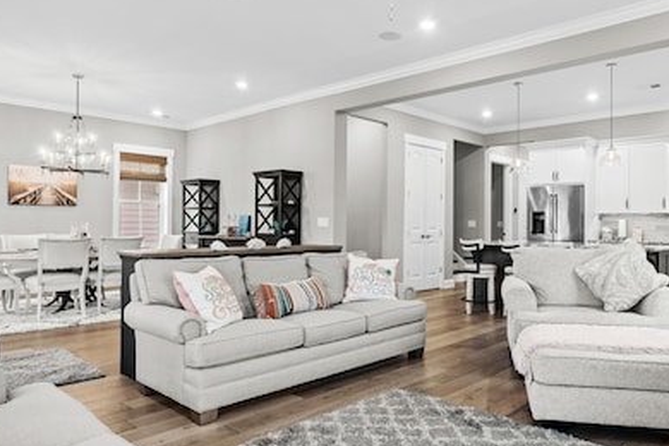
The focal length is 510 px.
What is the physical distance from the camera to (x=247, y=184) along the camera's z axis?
838 cm

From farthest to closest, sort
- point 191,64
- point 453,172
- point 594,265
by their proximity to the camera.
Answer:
point 453,172, point 191,64, point 594,265

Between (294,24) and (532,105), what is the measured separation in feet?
13.5

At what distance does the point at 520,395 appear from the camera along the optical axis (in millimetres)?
3182

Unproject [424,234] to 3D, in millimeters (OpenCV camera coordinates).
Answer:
(1482, 177, 8081)

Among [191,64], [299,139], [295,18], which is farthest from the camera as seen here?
[299,139]

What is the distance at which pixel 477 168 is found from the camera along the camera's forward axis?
9.34 meters

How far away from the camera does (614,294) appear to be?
352 cm

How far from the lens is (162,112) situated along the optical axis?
8674 mm

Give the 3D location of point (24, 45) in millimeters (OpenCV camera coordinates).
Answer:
(-3105, -1815, 5617)

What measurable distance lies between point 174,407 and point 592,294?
3.07m

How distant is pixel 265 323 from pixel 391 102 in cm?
363

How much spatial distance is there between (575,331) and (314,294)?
1884 mm

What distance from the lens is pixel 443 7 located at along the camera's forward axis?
4127 mm

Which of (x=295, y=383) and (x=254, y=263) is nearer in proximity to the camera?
(x=295, y=383)

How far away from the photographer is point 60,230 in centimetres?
836

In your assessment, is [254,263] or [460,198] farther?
[460,198]

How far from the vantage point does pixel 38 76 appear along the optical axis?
6756 mm

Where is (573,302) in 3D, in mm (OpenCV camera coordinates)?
(1895, 630, 3807)

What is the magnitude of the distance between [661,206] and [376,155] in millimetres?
4210

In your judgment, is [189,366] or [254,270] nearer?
[189,366]

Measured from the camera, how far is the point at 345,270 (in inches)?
171

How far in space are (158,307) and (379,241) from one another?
458 centimetres
